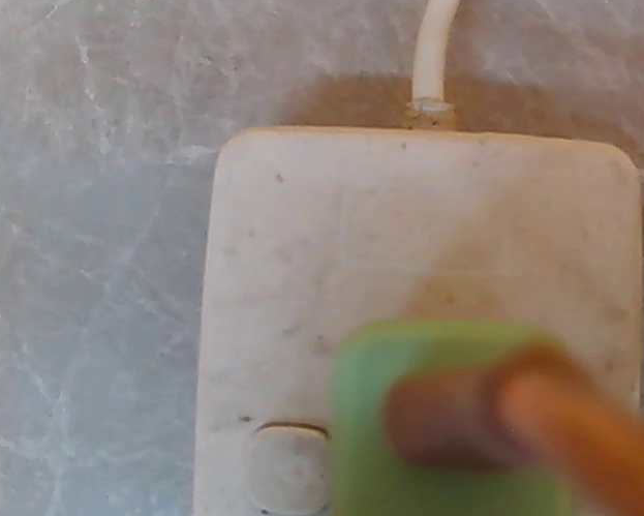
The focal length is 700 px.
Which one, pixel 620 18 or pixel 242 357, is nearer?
pixel 242 357

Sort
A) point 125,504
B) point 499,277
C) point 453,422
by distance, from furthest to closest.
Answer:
1. point 125,504
2. point 499,277
3. point 453,422

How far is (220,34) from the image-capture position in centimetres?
16.9

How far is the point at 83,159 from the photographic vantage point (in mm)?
167

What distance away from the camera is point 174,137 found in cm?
16.5

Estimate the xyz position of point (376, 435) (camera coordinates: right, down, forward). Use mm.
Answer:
(6, 19, 71)

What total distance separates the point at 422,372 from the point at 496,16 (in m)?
0.12

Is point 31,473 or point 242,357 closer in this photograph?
point 242,357

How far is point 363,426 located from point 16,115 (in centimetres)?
14.7

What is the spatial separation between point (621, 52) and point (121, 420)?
0.15 m

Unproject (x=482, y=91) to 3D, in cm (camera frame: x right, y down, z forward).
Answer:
(3.7, -3.9, 15.8)

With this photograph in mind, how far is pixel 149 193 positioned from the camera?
0.535ft

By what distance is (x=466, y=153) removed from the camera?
0.12 meters

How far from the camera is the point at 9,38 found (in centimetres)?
17.9

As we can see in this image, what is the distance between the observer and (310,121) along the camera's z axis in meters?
0.16

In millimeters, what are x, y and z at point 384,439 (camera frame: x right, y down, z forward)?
(6, 19, 70)

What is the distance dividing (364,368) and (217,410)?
0.06m

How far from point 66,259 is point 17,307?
19mm

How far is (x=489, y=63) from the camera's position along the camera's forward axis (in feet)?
0.52

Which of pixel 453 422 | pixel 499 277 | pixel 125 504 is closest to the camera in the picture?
pixel 453 422

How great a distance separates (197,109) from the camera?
16.6 centimetres

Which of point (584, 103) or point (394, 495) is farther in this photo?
point (584, 103)

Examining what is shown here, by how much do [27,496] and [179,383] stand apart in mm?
52
